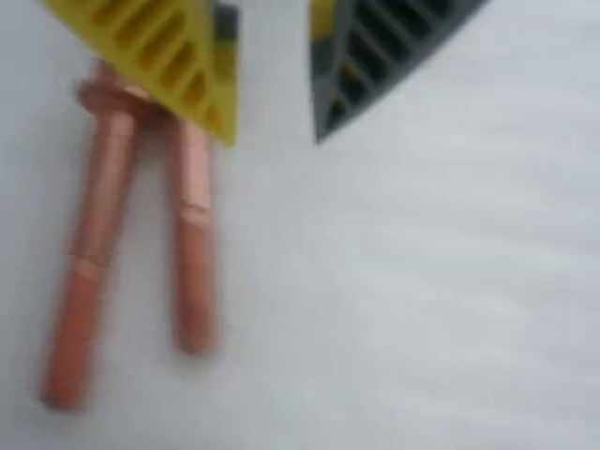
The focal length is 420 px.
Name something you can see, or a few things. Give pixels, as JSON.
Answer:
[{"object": "bolts", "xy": [191, 254]}]

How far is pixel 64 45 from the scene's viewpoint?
0.602ft

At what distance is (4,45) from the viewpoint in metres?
0.183

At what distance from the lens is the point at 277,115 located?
0.621ft

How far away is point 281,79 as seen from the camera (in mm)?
187
